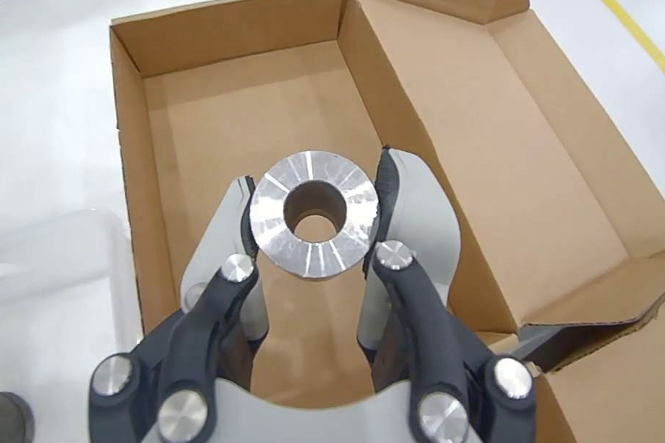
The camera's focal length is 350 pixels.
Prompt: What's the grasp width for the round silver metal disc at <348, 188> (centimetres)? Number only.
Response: 3.8

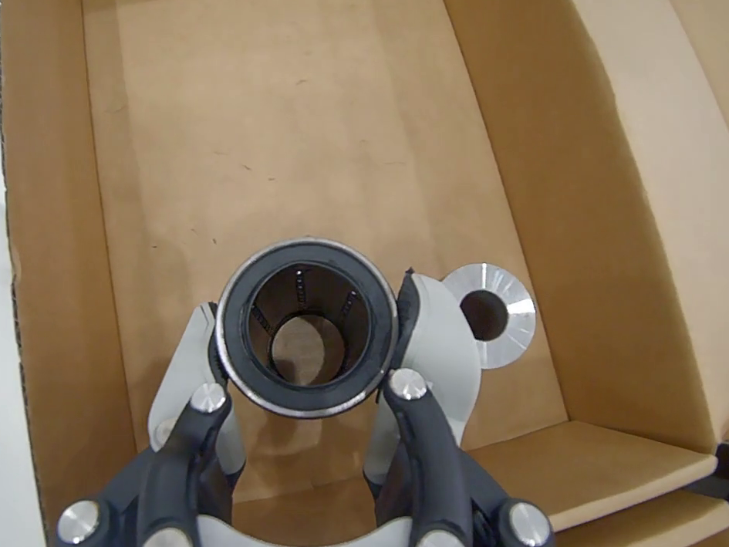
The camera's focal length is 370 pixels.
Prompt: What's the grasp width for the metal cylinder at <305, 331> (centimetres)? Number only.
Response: 5.1

